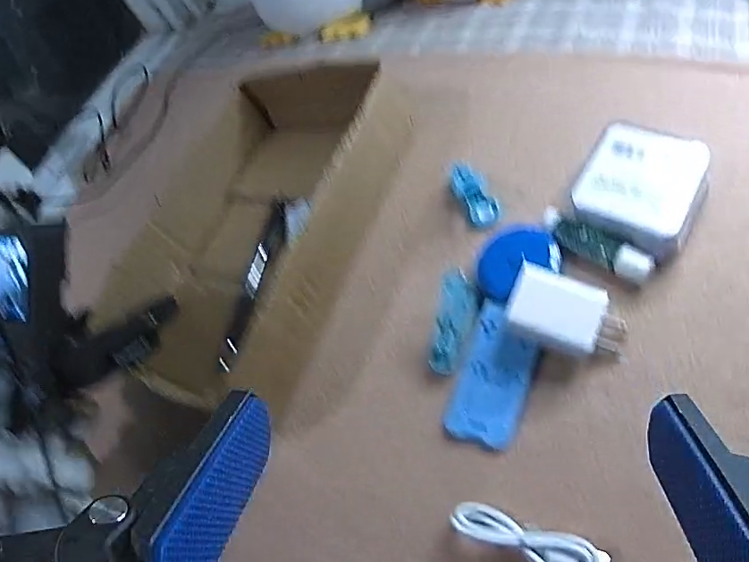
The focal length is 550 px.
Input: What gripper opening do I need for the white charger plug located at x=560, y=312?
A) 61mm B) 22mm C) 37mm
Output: C)
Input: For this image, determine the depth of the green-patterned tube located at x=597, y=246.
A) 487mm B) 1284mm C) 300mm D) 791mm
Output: C)
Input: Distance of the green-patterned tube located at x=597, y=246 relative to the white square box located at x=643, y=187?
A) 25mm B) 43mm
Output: B)
